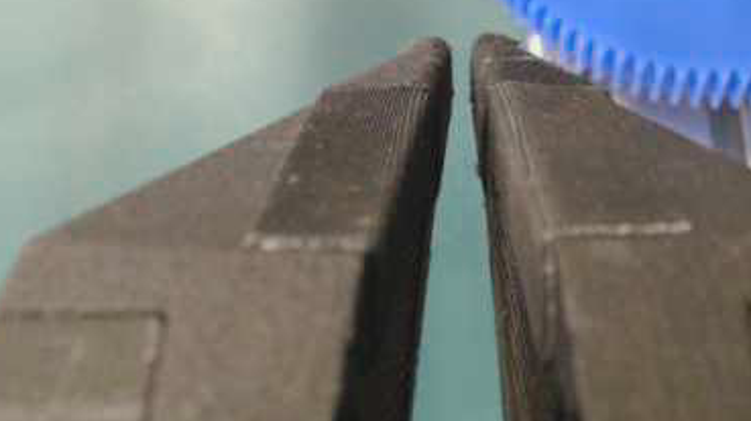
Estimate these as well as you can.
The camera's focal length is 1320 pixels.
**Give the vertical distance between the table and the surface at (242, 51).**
It's 0 millimeters up.

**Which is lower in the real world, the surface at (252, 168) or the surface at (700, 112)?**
The surface at (700, 112) is lower.

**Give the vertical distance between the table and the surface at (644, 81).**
It's 43 millimeters up.

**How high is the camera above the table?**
It's 311 millimeters up.

